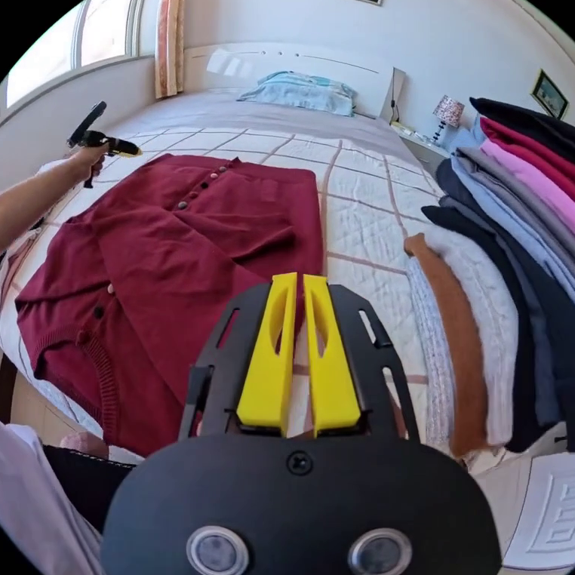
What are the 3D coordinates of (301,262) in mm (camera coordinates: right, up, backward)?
(23, 43, -356)

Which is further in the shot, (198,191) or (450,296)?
(198,191)

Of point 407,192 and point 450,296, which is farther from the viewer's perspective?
point 407,192

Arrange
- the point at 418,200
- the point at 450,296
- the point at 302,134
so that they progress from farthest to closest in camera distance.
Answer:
the point at 302,134, the point at 418,200, the point at 450,296

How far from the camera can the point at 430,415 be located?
0.21 m

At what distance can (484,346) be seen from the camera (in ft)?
0.55

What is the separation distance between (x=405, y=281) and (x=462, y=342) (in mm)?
192

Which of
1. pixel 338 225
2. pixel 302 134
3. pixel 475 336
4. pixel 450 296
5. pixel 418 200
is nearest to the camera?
pixel 475 336

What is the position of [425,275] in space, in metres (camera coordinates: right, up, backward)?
(0.236, 0.026, -0.316)

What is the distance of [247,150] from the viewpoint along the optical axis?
653 mm

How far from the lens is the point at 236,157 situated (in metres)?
0.56

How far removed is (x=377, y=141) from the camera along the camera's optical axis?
94.4 cm

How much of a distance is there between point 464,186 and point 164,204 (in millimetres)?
552

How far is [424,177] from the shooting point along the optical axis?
2.443ft

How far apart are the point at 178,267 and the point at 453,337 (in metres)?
0.42

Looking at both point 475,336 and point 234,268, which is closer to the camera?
point 475,336

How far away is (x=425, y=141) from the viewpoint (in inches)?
59.98

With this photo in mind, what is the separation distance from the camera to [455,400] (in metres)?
0.19

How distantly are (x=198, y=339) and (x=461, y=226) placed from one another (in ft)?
1.31

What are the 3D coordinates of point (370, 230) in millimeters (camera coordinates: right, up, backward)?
(187, 132, -450)

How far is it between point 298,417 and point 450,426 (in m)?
0.20

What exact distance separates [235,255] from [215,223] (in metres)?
0.09

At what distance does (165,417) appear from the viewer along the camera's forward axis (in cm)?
20.6
